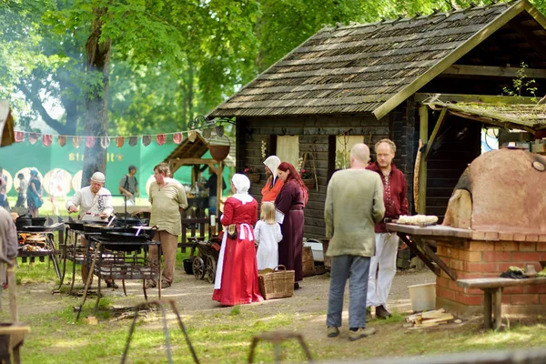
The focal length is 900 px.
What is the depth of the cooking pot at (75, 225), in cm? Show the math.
Edges: (64, 224), (83, 227)
True size: about 27.0 cm
Size in pixels = sqrt((83 - 64)^2 + (227 - 224)^2) = 19 px
Depth = focal length * true size / size in pixels = 900 * 27.0 / 19 = 1278.9 cm
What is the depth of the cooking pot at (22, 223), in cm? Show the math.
Edges: (15, 222), (31, 222)
True size: about 27.0 cm
Size in pixels = 31 - 15 = 16 px
Depth = focal length * true size / size in pixels = 900 * 27.0 / 16 = 1518.8 cm
